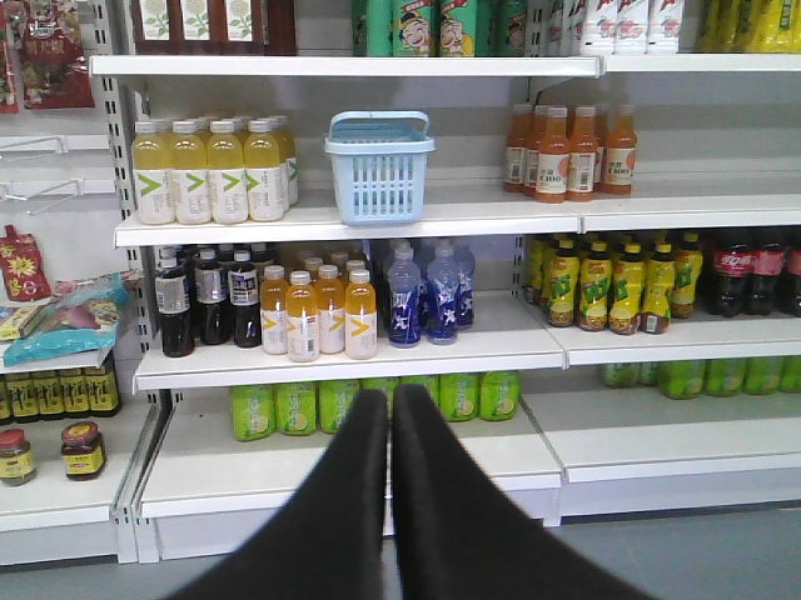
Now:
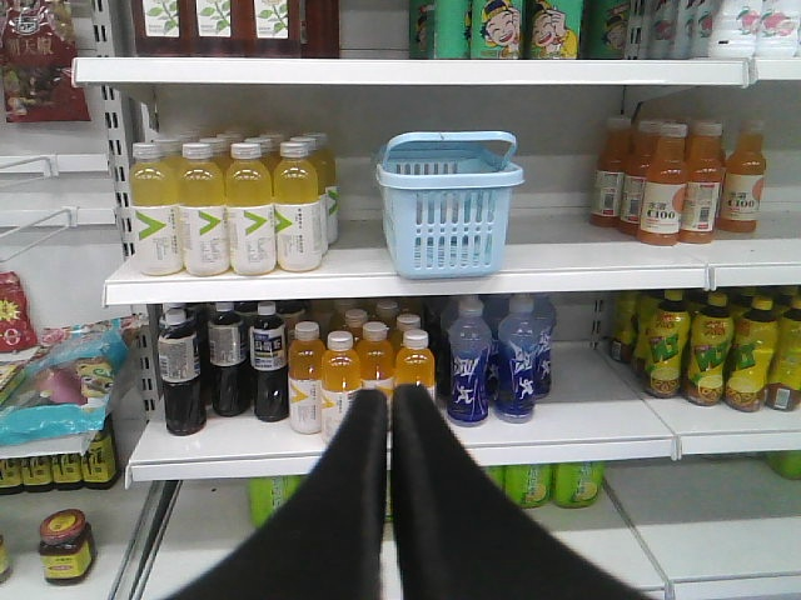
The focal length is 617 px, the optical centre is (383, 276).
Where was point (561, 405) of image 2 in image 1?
[480, 333]
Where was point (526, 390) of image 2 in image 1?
[449, 318]
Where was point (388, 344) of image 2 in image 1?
[339, 281]
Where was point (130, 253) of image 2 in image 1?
[127, 216]
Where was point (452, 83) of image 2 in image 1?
[378, 74]
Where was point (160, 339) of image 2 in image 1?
[157, 279]
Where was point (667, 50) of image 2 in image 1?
[557, 50]
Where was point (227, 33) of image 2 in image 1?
[206, 37]
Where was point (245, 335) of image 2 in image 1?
[225, 278]
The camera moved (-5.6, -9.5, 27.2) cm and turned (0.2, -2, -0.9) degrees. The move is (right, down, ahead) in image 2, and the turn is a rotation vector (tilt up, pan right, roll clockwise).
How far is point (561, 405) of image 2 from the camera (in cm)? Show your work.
Same point in image 1: (480, 333)
Lens distortion: small
Corrected for the turn = (480, 333) rotated by (-0.2, 2, 0.9) degrees = (501, 337)
Disparity in y = 337 - 405 = -68 px
Pixels from centre = 337 - 276 = 61 px
Depth = (focal length * move down - pixels from centre * move ahead) / disparity = (617 * (-9.5) - 61 * 27.2) / (-68) = (-5861.5 - 1659.2) / (-68) = -7520.7 / (-68) = 110.6 cm
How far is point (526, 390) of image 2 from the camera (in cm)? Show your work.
Same point in image 1: (449, 318)
Lens distortion: small
Corrected for the turn = (449, 318) rotated by (-0.2, 2, 0.9) degrees = (470, 322)
Disparity in y = 322 - 390 = -68 px
Pixels from centre = 322 - 276 = 46 px
Depth = (focal length * move down - pixels from centre * move ahead) / disparity = (617 * (-9.5) - 46 * 27.2) / (-68) = (-5861.5 - 1251.2) / (-68) = -7112.7 / (-68) = 104.6 cm
